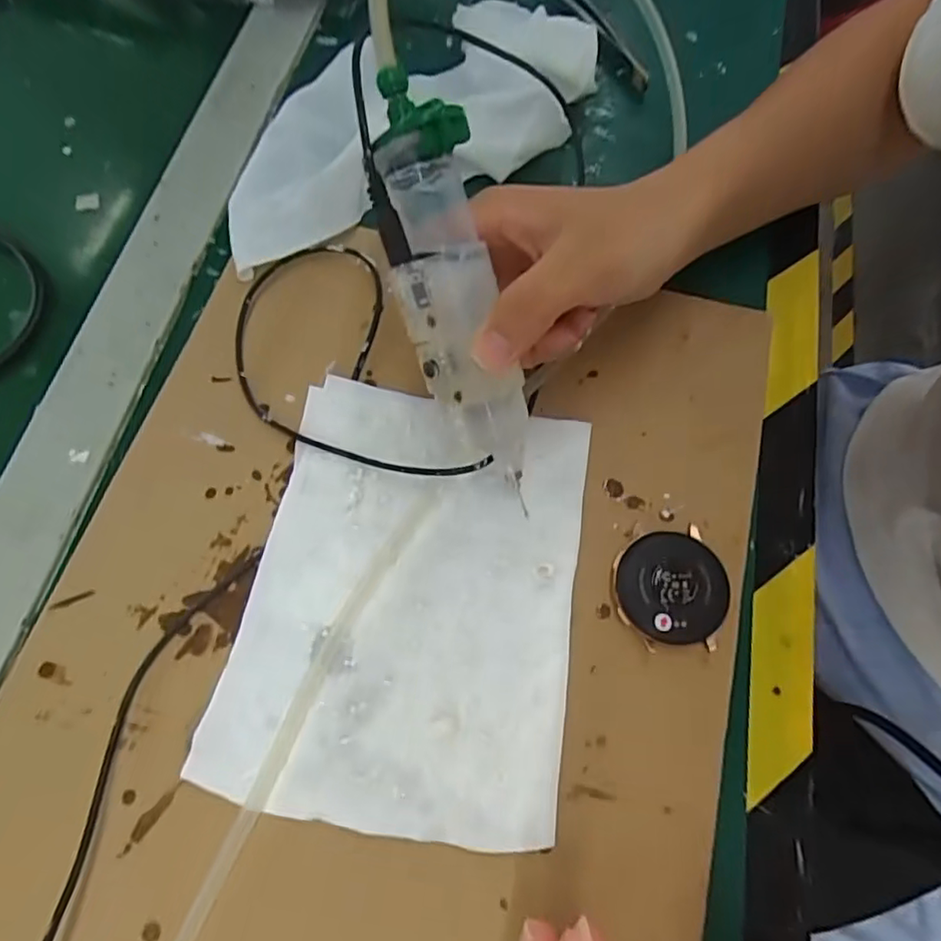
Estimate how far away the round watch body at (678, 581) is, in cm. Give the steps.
Edge pixels: (612, 588), (730, 588)
Real size ≈ 4.6 cm
Apparent size = 730 - 612 = 118 px
Focal length ≈ 610 px
Depth = focal length * real size / apparent size = 610 * 4.6 / 118 = 23.8 cm
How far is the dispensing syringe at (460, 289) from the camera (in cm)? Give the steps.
Edge pixels: (437, 101), (525, 516)
Real size ≈ 14.7 cm
Apparent size = sqrt((525 - 437)^2 + (516 - 101)^2) = 424 px
Depth = focal length * real size / apparent size = 610 * 14.7 / 424 = 21.1 cm
